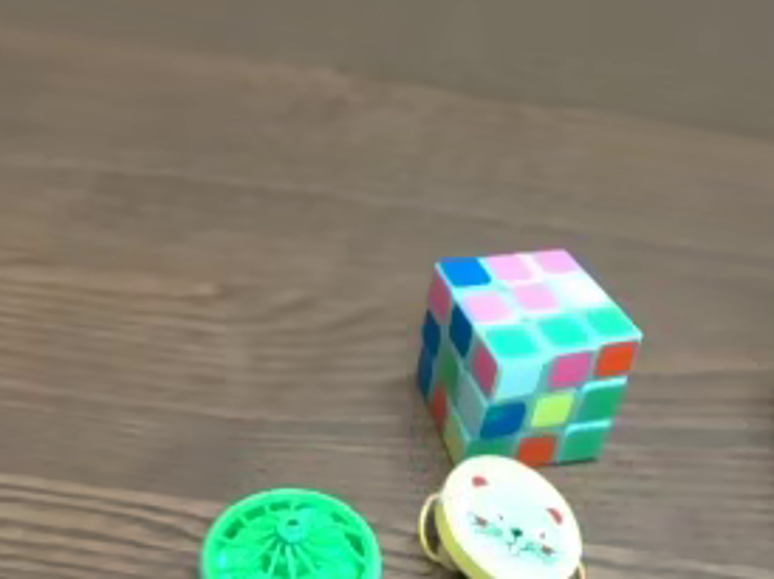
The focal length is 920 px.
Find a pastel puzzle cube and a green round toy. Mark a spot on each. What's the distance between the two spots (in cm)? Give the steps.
Pastel puzzle cube: pixel (526, 357), depth ≈ 29.5 cm
Green round toy: pixel (289, 574), depth ≈ 26.1 cm
Gap in the image plane ≈ 9.5 cm
Depth gap = 29.5 - 26.1 = 3.4 cm
Distance = sqrt(gap in the image plane^2 + depth gap^2) = sqrt(9.5^2 + 3.4^2) = 10.1 cm
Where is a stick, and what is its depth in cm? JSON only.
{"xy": [509, 577], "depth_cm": 27.8}
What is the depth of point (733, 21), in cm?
55.5
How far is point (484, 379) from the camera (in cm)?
30.3
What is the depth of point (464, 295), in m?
0.315
